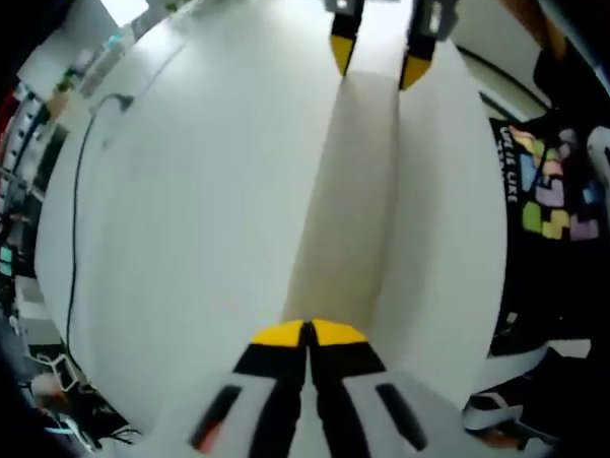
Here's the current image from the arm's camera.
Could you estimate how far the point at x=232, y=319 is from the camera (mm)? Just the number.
152
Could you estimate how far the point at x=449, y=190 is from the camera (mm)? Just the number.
154
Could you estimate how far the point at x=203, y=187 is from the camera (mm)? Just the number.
181
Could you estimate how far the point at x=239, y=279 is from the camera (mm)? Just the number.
158
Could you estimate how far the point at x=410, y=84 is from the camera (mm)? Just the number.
140
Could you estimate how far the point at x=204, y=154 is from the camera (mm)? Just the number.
190
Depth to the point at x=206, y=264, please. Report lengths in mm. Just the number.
164
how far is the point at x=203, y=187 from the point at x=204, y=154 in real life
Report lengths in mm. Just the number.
38
